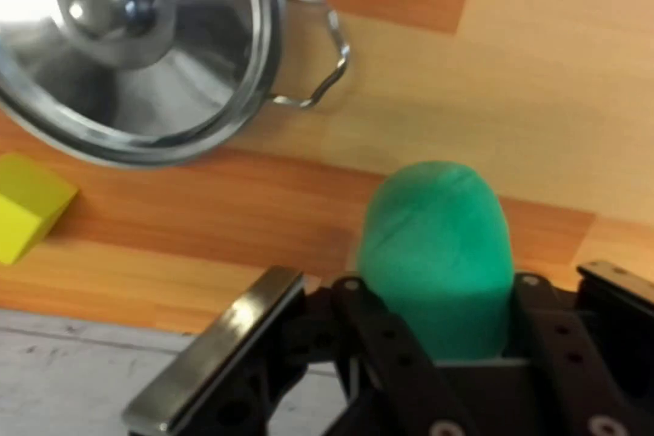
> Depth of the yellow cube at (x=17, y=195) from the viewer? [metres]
0.171m
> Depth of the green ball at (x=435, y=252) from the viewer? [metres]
0.117m
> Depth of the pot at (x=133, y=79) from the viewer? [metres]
0.156m
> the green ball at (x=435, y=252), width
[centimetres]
4.3cm
